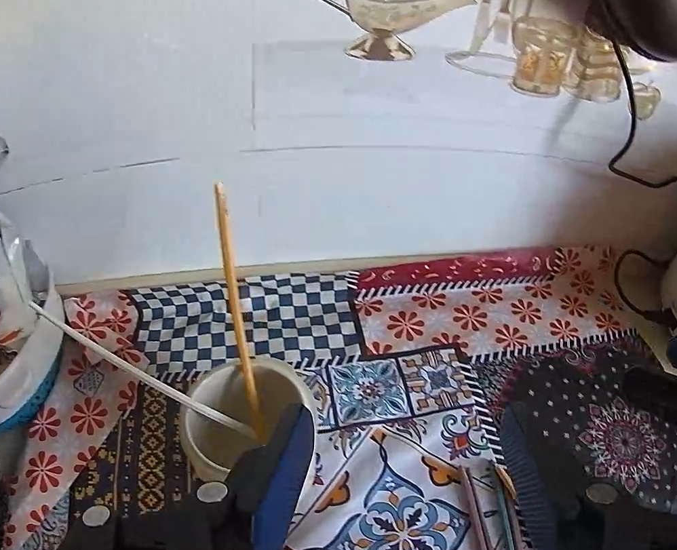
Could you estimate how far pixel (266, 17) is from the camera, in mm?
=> 268 mm
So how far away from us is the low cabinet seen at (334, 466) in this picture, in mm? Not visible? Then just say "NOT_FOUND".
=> NOT_FOUND
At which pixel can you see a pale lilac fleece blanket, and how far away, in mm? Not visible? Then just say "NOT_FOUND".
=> NOT_FOUND
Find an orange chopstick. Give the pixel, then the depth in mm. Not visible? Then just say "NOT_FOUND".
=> (235, 304), 274 mm
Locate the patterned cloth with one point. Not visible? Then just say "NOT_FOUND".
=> (408, 521)
